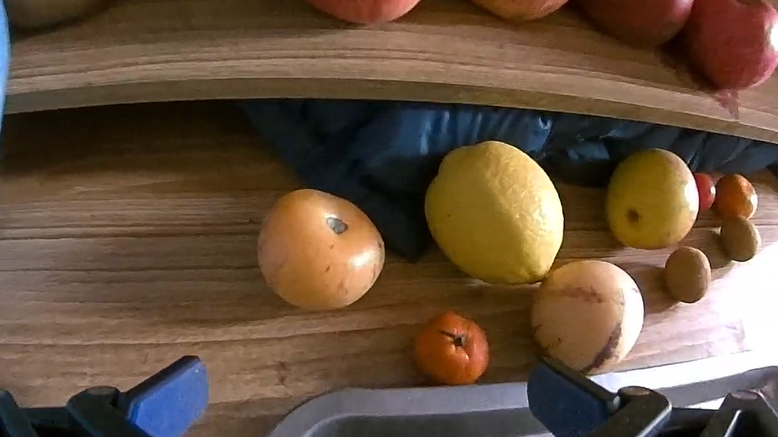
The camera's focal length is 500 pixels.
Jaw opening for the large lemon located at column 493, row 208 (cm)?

around 5.8 cm

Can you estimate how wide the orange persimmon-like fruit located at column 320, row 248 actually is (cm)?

around 4.6 cm

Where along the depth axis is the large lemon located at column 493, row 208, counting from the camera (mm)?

around 186 mm

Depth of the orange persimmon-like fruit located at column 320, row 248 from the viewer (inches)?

around 6.9 in

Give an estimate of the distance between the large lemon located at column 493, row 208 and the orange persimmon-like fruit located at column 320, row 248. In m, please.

around 0.067 m

